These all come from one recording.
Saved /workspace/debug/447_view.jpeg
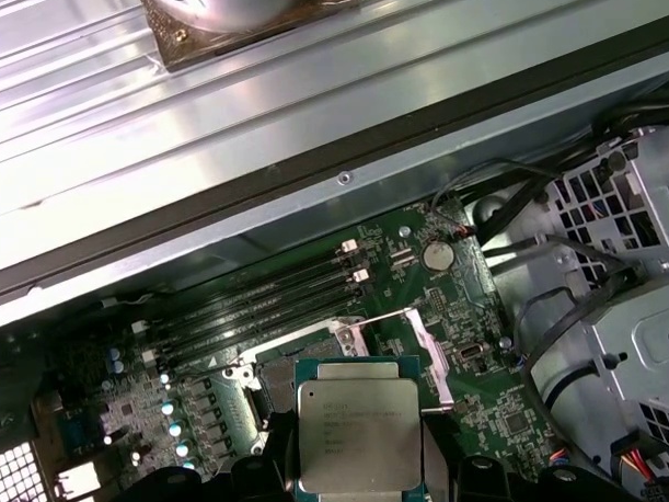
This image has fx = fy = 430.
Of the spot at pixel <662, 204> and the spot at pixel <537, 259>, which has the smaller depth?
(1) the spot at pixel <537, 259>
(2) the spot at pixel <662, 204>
2
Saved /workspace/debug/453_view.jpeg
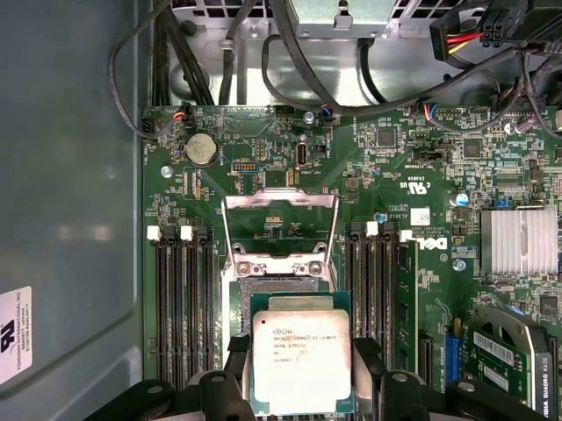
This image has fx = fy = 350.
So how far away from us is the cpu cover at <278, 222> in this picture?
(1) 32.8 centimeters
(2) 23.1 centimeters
2
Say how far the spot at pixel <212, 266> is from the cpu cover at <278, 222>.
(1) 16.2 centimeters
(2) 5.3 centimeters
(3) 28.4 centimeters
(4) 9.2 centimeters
2
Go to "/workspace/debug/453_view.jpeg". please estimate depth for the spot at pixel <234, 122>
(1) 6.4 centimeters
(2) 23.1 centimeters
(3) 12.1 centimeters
2
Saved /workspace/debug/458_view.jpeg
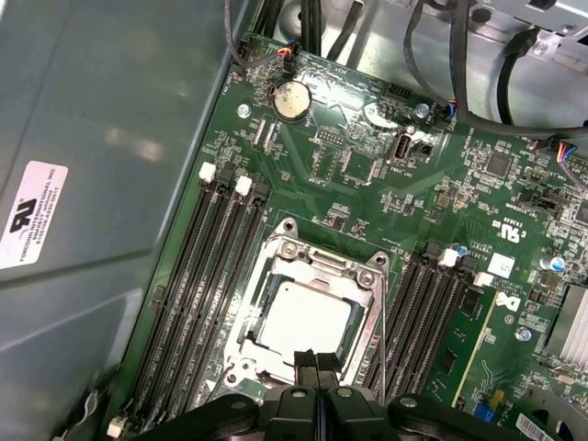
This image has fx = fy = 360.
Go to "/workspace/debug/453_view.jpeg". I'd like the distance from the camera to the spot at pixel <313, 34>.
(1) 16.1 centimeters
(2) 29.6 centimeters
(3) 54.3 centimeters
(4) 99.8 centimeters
1
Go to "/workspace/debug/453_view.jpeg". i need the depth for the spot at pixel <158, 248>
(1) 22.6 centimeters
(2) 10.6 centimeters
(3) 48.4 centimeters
1
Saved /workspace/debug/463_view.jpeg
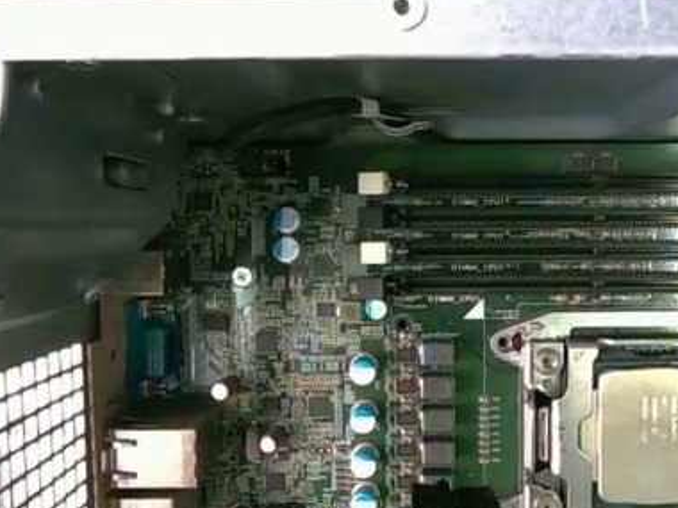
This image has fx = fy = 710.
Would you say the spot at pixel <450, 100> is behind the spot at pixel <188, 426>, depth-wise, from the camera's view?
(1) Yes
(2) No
2
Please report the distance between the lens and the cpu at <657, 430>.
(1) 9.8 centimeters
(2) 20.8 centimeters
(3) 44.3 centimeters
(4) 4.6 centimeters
2
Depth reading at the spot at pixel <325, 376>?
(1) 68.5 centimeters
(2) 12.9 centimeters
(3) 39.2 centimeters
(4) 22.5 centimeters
4
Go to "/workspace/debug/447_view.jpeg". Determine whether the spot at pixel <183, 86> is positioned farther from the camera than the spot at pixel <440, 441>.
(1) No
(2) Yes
2
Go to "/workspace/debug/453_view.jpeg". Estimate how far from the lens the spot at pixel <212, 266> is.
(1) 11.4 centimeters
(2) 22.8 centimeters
2
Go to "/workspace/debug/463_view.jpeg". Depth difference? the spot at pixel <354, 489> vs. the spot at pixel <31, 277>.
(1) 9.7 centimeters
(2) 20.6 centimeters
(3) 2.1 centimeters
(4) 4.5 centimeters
1
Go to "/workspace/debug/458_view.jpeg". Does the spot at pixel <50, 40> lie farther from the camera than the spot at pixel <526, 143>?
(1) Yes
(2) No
2
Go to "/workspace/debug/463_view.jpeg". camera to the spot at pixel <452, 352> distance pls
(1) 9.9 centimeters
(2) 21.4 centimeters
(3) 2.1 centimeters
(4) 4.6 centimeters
2
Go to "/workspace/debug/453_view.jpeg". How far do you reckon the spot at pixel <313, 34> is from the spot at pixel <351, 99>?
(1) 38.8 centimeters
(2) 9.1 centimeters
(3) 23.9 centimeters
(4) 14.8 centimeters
2
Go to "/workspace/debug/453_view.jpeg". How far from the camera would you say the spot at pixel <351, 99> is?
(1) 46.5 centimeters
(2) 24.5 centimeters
2
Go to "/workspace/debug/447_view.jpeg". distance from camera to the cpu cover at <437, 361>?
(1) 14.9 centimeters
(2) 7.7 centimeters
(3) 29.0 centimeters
3
